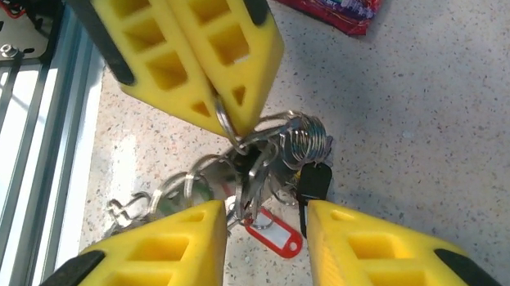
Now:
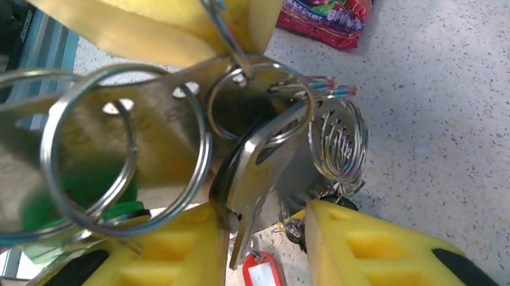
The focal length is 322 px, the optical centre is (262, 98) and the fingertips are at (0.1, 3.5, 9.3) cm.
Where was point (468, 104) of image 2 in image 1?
[459, 97]
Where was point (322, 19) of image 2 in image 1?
[336, 5]
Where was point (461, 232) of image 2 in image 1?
[429, 206]
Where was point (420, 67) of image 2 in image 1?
[421, 58]
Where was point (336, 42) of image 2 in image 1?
[347, 28]
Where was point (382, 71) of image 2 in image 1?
[386, 59]
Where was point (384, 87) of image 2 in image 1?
[385, 75]
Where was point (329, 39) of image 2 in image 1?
[340, 25]
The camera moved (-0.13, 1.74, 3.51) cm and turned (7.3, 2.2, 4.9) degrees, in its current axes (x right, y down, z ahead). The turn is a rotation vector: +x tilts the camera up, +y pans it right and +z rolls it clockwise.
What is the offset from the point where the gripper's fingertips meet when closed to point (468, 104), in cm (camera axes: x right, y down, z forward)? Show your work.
Same point in image 1: (459, 97)
Lens distortion: small
Corrected for the turn = (459, 97) rotated by (-7.3, -2.2, -4.9) degrees = (444, 122)
Shift in x = 444 − 468 = -24 px
Pixels from centre = 444 − 262 = 182 px
Depth = (focal length × move right − pixels from centre × move ahead) / shift = (322 × (-0.13) − 182 × 3.51) / (-24) = (-41.86 − 638.82) / (-24) = -680.68 / (-24) = 28.4 cm
Right of the camera ≈ 18.4 cm
Down from the camera ≈ 0.5 cm
Offset = (right, down, depth) − fingertips = (18.4, 0.5, 28.4) − (0.1, 3.5, 9.3) = (18.3, -3.0, 19.1) cm
Would closing now pinch that exact spot? no
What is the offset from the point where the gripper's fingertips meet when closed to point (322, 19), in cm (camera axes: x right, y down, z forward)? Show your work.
Same point in image 1: (336, 5)
Lens distortion: small
Corrected for the turn = (336, 5) rotated by (-7.3, -2.2, -4.9) degrees = (315, 43)
Shift in y = 43 − 19 = 24 px
Pixels from centre = 43 − 98 = -55 px
Depth = (focal length × move down − pixels from centre × move ahead) / shift = (322 × 1.74 − (-55) × 3.51) / 24 = (560.28 − (-193.05)) / 24 = 753.33 / 24 = 31.4 cm
Right of the camera = (x − centre x) × depth / focal length = (322 − 262) × 31.4 / 322 = 5.9 cm
Down from the camera = (y − centre y) × depth / focal length = (19 − 98) × 31.4 / 322 = -7.7 cm
Offset = (right, down, depth) − fingertips = (5.9, -7.7, 31.4) − (0.1, 3.5, 9.3) = (5.8, -11.2, 22.1) cm
Would closing now pinch that exact spot? no
